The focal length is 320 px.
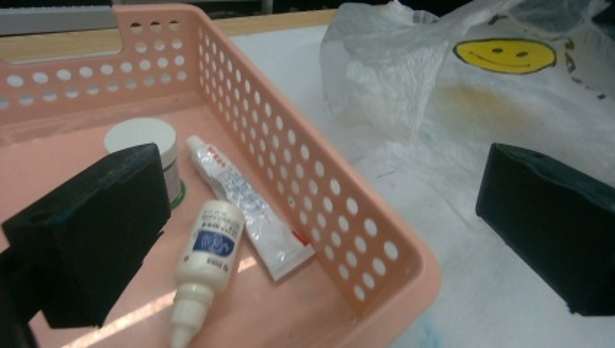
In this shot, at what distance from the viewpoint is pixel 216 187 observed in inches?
9.00

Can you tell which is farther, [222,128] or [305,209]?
[222,128]

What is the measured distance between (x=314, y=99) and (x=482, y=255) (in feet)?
0.724

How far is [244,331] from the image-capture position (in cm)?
17.7

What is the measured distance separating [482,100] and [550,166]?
1.296 ft

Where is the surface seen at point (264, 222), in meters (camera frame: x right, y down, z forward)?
(-0.028, 0.033, 0.212)

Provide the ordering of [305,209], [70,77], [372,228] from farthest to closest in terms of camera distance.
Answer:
[70,77], [305,209], [372,228]

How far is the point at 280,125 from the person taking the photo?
20.4 cm

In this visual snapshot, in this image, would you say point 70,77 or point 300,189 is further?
point 70,77

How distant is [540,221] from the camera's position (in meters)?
0.066

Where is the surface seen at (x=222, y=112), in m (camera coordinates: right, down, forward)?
(-0.074, -0.054, 0.277)

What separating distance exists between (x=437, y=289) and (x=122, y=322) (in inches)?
6.40

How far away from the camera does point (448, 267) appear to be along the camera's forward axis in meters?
0.231

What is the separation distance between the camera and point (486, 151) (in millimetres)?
334

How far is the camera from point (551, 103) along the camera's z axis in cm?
43.8

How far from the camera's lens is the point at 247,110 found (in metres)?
0.236

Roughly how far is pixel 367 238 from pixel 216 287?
3.40 inches
